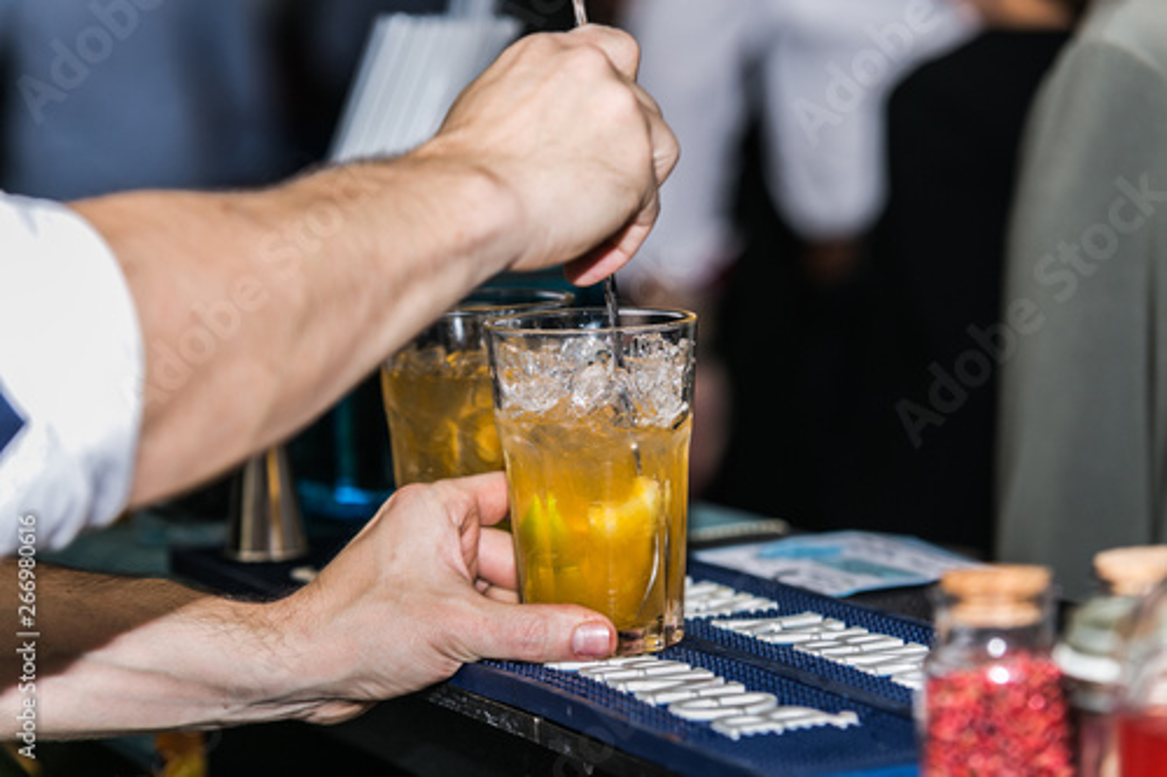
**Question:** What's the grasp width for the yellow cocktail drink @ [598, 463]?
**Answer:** 7.2 cm

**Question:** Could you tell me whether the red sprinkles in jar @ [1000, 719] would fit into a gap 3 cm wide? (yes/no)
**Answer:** no

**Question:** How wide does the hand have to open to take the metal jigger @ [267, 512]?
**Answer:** Probably around 3.5 cm.

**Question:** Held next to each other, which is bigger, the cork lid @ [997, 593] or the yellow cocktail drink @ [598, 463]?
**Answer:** Probably the yellow cocktail drink.

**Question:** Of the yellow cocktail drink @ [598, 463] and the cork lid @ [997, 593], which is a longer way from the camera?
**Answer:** Farther: the yellow cocktail drink

